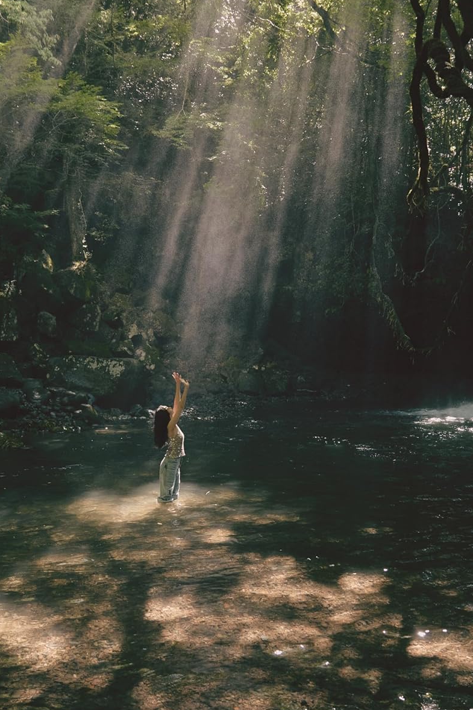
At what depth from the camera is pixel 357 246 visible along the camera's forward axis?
93.4 ft

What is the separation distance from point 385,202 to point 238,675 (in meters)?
24.4

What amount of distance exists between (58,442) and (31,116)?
51.5 ft

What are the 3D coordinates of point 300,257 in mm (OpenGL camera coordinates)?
(3536, 5324, -30597)

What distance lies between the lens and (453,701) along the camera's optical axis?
3445mm

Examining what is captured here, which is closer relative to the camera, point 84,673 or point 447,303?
point 84,673

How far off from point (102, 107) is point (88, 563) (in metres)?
20.6

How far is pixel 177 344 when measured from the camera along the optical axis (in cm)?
2930

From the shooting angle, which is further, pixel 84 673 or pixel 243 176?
pixel 243 176

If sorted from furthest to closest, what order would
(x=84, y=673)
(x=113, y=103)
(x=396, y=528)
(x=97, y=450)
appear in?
(x=113, y=103)
(x=97, y=450)
(x=396, y=528)
(x=84, y=673)

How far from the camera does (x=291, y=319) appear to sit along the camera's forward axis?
30.9m

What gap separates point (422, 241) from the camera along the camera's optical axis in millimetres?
26355

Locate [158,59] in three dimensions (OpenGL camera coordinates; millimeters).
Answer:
(-3840, 14337, -27263)

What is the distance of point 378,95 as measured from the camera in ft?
80.0

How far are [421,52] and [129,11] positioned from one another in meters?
29.6

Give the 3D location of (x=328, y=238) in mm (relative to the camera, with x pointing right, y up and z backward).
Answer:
(4889, 6165, -29673)

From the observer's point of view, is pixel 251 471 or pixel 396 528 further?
pixel 251 471

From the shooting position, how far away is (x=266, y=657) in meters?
4.00

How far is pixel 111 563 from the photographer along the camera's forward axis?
20.1 ft

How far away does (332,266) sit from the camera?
1124 inches

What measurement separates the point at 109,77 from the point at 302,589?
29484 millimetres

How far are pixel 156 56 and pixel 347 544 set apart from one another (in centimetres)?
2773

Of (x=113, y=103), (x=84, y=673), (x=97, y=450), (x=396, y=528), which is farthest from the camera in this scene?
(x=113, y=103)
